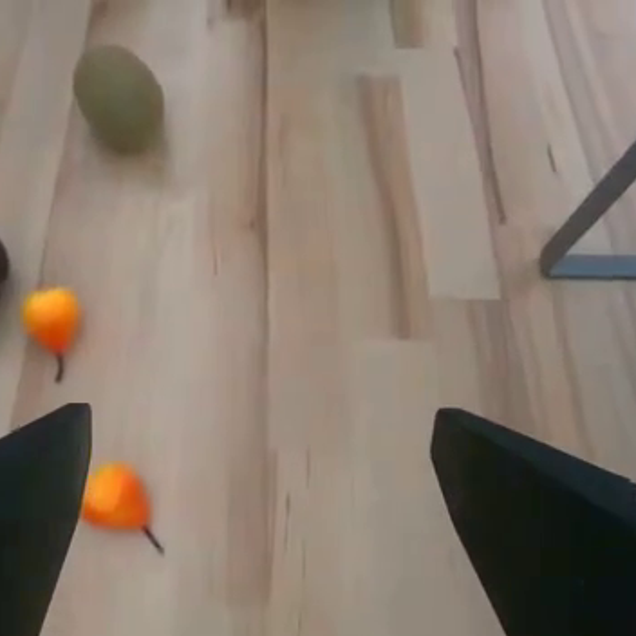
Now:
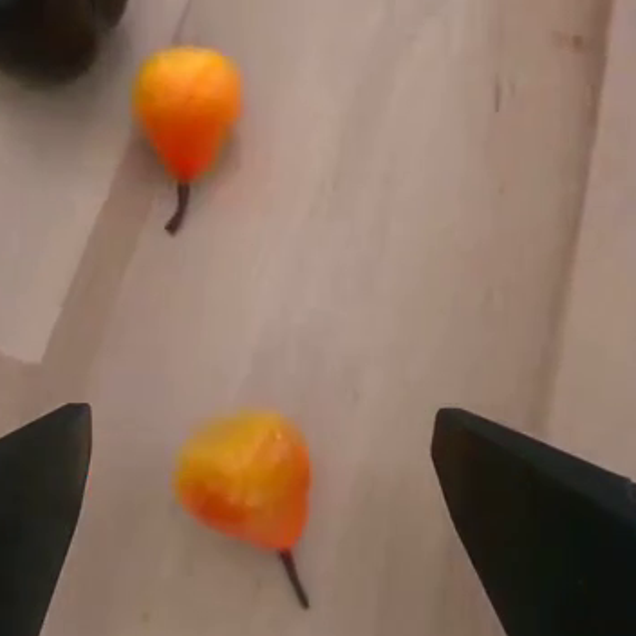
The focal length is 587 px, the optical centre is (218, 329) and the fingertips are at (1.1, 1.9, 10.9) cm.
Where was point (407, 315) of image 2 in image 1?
[188, 395]
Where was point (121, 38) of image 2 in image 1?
[10, 289]
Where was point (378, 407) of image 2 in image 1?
[181, 445]
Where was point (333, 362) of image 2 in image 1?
[154, 427]
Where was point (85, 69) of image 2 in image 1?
out of view
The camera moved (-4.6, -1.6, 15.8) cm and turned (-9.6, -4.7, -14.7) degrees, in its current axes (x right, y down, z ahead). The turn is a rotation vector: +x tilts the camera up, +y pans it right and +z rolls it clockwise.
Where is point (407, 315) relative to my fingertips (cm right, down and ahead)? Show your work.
Same point in image 1: (188, 395)
Lens distortion: small
Without the rotation = (188, 395) rotated by (9.6, 4.7, 14.7) degrees = (233, 294)
Shift in x = 233 - 407 = -174 px
Pixels from centre = 233 - 218 = 15 px
Depth = (focal length · move right - pixels from centre · move ahead) / shift = (587 · (-4.6) - 15 · 15.8) / (-174) = (-2700.2 - 237) / (-174) = -2937.2 / (-174) = 16.9 cm
Right of the camera = (x - centre x) · depth / focal length = (407 - 218) · 16.9 / 587 = 5.4 cm
Down from the camera = (y - centre y) · depth / focal length = (315 - 329) · 16.9 / 587 = -0.4 cm
From the fingertips = (right, down, depth) - fingertips = (5.4, -0.4, 16.9) - (1.1, 1.9, 10.9) = (4.3, -2.3, 6.0) cm
Between the fingers? no
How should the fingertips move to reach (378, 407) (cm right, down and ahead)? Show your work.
Same point in image 1: (181, 445)
Lens distortion: small
Without the rotation = (181, 445) rotated by (9.6, 4.7, 14.7) degrees = (214, 339)
Shift in x = 214 - 378 = -164 px
Pixels from centre = 214 - 218 = -4 px
Depth = (focal length · move right - pixels from centre · move ahead) / shift = (587 · (-4.6) - (-4) · 15.8) / (-164) = (-2700.2 - (-63.2)) / (-164) = -2637 / (-164) = 16.1 cm
Right of the camera = (x - centre x) · depth / focal length = (378 - 218) · 16.1 / 587 = 4.4 cm
Down from the camera = (y - centre y) · depth / focal length = (407 - 329) · 16.1 / 587 = 2.1 cm
From the fingertips = (right, down, depth) - fingertips = (4.4, 2.1, 16.1) - (1.1, 1.9, 10.9) = (3.3, 0.2, 5.2) cm
Between the fingers? no
